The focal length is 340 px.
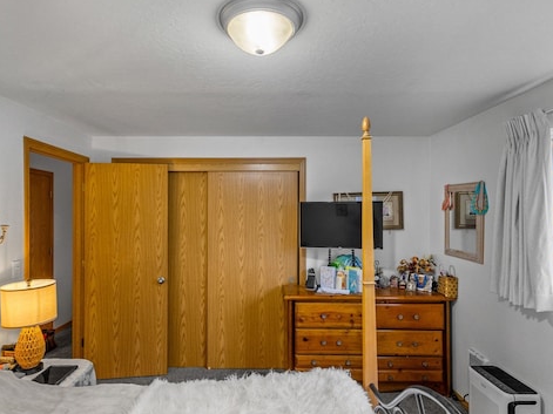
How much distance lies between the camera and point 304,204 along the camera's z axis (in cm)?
319

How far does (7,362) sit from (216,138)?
7.98 ft

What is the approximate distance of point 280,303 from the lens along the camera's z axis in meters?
3.40

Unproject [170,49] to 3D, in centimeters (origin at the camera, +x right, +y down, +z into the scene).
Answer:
(-50, -74, 161)

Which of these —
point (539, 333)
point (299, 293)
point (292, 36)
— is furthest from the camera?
point (299, 293)

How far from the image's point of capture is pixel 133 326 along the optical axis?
3.09 meters

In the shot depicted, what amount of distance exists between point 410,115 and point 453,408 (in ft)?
7.27

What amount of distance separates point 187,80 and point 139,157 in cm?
170

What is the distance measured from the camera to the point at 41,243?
12.7ft

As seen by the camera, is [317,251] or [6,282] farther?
[317,251]

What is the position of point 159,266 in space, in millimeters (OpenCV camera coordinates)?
(-1106, 565, 3136)

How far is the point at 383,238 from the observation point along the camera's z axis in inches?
138

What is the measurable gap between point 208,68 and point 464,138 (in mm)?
2232

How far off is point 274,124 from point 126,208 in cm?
156

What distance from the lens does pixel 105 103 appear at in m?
2.39

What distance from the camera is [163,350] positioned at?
3117 millimetres

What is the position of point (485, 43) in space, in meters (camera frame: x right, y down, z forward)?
(0.94, -0.74, 1.61)

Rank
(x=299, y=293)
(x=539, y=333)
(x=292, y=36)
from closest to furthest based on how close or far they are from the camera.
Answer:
(x=292, y=36) < (x=539, y=333) < (x=299, y=293)

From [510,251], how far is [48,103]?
3.24 metres

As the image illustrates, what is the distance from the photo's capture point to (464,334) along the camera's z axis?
286cm

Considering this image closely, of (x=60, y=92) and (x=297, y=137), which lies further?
(x=297, y=137)

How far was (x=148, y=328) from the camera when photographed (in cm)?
310

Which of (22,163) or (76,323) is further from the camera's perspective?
(76,323)
